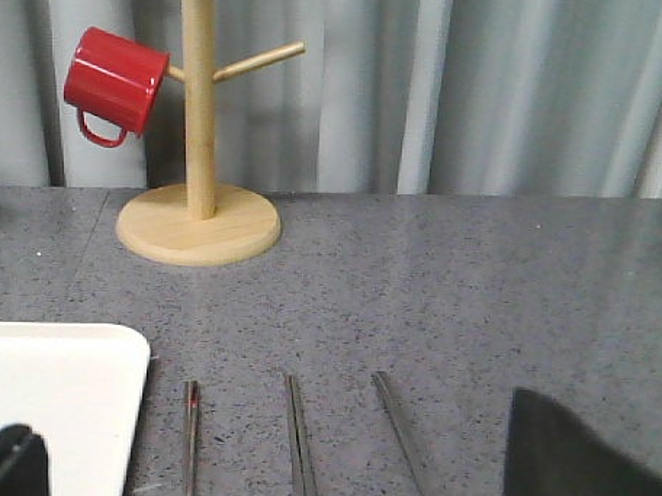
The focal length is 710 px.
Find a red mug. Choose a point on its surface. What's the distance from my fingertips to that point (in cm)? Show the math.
Where the fingertips would meet: pixel (286, 470), depth ≈ 11.7 cm
Red mug: pixel (116, 74), depth ≈ 56.6 cm
Forward = object depth - fingertip depth = 56.6 - 11.7 = 44.9 cm
Right of the fingertips ≈ -12.3 cm
Down from the fingertips ≈ -19.0 cm
Distance = √(forward² + right² + down²) = √(44.9² + (-12.3)² + (-19.0)²) = 50.3 cm
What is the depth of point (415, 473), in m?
0.41
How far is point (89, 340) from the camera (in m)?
0.49
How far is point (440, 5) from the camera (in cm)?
64.2
